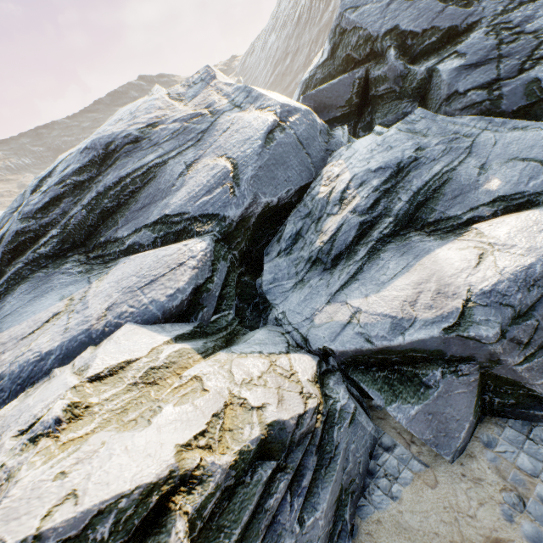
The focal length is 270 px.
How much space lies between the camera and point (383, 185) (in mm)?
5945

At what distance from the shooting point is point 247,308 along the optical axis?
23.1ft

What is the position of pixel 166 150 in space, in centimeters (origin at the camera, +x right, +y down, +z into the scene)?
(-352, -407, 913)

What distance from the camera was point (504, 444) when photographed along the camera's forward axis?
158 inches

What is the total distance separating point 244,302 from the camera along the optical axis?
712 cm

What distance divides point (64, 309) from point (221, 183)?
4715mm

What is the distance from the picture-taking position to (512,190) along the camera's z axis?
4.70 metres

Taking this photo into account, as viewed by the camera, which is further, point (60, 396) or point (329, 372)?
point (329, 372)

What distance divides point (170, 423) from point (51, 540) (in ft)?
3.92

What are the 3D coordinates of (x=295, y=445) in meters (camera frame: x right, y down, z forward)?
(0.32, 2.33, 3.63)

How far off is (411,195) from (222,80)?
9.88 m

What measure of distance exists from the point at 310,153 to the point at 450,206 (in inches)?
165

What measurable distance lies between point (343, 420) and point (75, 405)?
3.62 metres

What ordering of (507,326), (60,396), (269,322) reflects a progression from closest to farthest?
(60,396), (507,326), (269,322)

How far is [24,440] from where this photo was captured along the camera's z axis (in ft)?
9.20

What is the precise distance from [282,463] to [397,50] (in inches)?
489

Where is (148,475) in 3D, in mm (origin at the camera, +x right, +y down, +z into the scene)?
(-1171, 1936, 2576)

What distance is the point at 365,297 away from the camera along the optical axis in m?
4.86

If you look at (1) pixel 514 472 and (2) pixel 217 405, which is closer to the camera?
(2) pixel 217 405

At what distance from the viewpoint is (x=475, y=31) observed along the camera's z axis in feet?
26.2

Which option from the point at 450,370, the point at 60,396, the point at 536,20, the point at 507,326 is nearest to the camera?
the point at 60,396

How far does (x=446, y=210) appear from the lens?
5227 millimetres
